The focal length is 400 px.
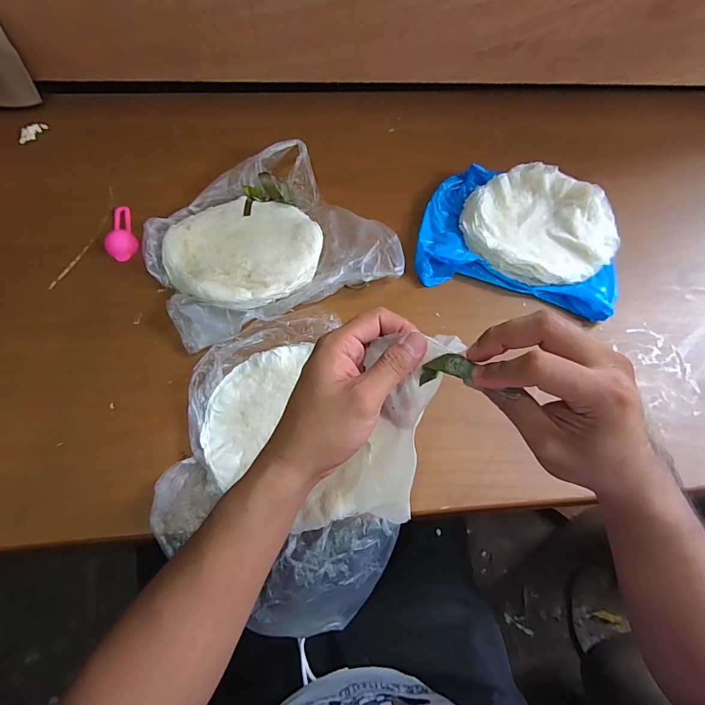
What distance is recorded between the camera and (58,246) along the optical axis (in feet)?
1.885

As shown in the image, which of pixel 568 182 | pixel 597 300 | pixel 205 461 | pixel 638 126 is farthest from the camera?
pixel 638 126

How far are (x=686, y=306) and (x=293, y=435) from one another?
0.605m

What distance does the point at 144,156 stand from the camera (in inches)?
26.99

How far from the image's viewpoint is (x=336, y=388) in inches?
10.31

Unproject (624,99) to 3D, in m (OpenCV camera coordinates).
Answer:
(0.552, -0.512, 0.808)

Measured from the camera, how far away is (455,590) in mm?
530

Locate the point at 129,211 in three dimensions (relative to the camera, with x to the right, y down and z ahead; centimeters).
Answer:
(-34.5, -21.8, 61.6)

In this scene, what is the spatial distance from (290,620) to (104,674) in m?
0.177

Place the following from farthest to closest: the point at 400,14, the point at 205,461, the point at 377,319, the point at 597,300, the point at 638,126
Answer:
the point at 638,126 > the point at 400,14 > the point at 597,300 > the point at 205,461 > the point at 377,319

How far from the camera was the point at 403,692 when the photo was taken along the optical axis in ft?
1.288

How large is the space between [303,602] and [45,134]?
873 millimetres

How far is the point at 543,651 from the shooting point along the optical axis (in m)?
1.002

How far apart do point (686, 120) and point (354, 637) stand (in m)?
1.073

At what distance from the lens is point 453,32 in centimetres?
72.3

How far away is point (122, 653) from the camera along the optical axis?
0.259 meters

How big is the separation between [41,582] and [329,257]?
134.7cm

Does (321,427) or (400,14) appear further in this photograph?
(400,14)

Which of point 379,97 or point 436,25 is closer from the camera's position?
point 436,25

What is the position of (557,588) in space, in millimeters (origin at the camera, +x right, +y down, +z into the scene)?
(549, 633, 1066)

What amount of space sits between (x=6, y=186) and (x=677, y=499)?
91.1 centimetres

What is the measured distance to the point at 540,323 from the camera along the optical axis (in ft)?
0.779

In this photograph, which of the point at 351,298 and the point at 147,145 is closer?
the point at 351,298
